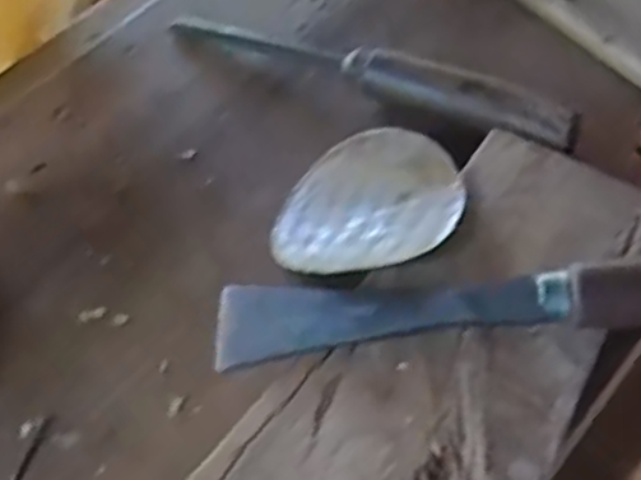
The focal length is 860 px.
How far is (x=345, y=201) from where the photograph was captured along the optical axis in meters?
0.418

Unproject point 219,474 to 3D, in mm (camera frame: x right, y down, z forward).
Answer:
(-40, 92, 337)

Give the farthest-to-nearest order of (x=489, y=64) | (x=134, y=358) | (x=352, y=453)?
(x=489, y=64) → (x=134, y=358) → (x=352, y=453)

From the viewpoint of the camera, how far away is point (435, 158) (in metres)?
0.406

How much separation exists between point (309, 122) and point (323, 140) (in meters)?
0.015

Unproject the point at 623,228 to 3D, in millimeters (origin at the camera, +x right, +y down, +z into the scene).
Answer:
(138, -5, 384)

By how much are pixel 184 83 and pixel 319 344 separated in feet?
0.630

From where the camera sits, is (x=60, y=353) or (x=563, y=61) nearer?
(x=60, y=353)

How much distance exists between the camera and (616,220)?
385mm

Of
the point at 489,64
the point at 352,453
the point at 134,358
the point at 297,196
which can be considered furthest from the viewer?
the point at 489,64

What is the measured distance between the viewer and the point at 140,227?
0.433m

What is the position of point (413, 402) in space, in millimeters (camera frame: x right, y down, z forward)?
(38, 67, 346)

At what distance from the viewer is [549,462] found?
32.9 cm

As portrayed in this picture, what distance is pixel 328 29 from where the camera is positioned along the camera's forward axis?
1.617ft

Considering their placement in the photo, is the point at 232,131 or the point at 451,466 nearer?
the point at 451,466

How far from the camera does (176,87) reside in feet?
1.571

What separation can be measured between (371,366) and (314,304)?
3.7 cm

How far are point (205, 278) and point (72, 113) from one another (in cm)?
13.1

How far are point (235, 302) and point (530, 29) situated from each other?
24.0cm

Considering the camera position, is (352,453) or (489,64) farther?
(489,64)

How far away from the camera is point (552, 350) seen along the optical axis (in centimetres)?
35.5

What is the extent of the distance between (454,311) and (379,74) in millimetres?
154

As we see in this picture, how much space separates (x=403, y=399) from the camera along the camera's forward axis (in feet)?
1.140
